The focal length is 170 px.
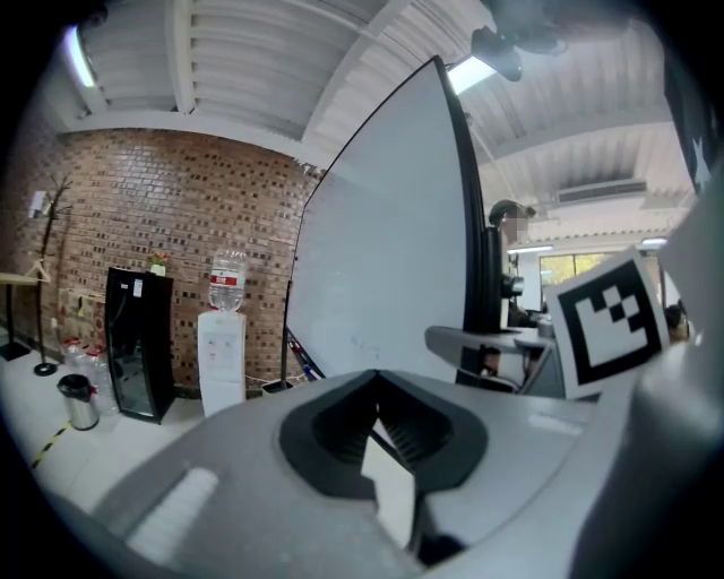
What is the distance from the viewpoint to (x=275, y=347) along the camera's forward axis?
47.78 inches

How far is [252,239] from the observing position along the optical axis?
1117 mm

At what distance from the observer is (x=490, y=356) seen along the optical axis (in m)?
0.086

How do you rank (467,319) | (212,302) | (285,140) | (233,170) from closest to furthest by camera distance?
(467,319) < (212,302) < (233,170) < (285,140)

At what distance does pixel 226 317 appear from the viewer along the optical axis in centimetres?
81.2

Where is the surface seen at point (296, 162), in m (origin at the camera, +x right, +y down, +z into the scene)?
(-0.612, -1.108, 1.263)

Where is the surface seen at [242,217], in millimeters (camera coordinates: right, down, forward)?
(-917, -516, 1063)

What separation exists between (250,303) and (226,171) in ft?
3.457

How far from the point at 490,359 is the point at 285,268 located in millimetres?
1393

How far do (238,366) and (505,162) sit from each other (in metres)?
2.855

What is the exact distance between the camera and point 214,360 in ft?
2.386

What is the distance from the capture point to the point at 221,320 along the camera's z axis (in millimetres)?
783

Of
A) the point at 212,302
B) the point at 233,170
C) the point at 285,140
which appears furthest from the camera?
the point at 285,140

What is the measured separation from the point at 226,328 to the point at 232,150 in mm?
1370

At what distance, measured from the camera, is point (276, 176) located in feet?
3.865

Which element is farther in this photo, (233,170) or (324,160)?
(324,160)

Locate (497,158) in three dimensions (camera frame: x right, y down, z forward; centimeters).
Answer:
(122.8, -120.1, 113.8)

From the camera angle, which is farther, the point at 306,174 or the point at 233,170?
the point at 306,174

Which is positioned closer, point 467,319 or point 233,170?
point 467,319

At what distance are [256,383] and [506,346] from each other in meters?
1.568

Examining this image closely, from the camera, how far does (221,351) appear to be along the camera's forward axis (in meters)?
0.762

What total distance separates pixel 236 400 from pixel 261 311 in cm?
63.8

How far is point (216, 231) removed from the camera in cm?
96.1
